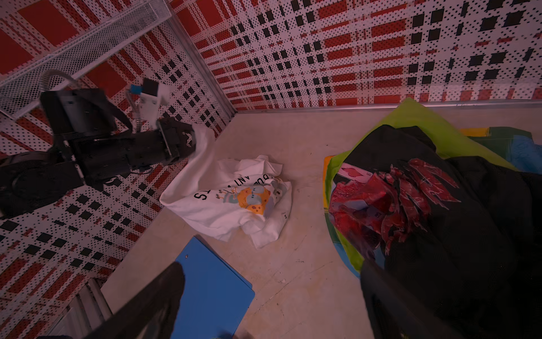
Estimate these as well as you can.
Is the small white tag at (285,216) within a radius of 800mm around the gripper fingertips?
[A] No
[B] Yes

B

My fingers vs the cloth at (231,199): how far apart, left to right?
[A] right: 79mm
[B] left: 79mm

B

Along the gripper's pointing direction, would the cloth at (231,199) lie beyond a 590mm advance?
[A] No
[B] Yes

A

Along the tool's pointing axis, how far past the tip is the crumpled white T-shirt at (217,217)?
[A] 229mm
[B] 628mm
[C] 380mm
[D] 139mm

A

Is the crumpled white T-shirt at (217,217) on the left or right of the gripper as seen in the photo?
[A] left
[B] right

A

